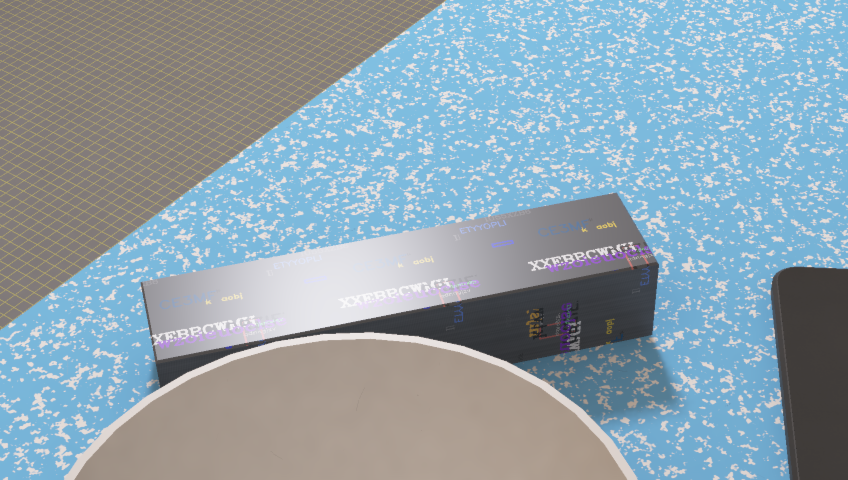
between the spot at (9, 202) and the spot at (553, 448) which is further from camera
Options: the spot at (9, 202) | the spot at (553, 448)
the spot at (9, 202)
Which has more distance from the camera: the spot at (348, 219) or the box seen at (426, 289)?
Options: the spot at (348, 219) | the box seen at (426, 289)
the spot at (348, 219)
For this image, is the spot at (366, 262) less than 40 cm away from the camera?
Options: No | Yes
No
What's the range from the camera to the spot at (357, 459)?
Options: 52.5 cm | 106.3 cm | 26.0 cm
52.5 cm
Looking at this photo, what's the depth of the spot at (582, 476)?
Options: 20.1 cm | 49.1 cm | 31.4 cm | 12.8 cm
49.1 cm
